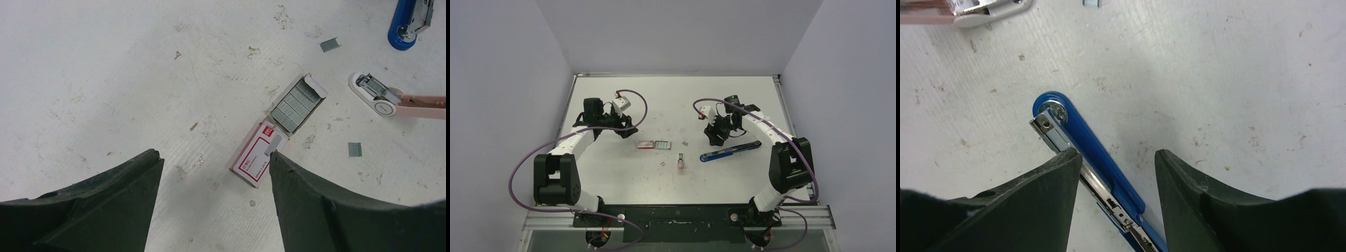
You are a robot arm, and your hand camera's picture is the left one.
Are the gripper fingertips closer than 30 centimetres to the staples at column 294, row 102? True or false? true
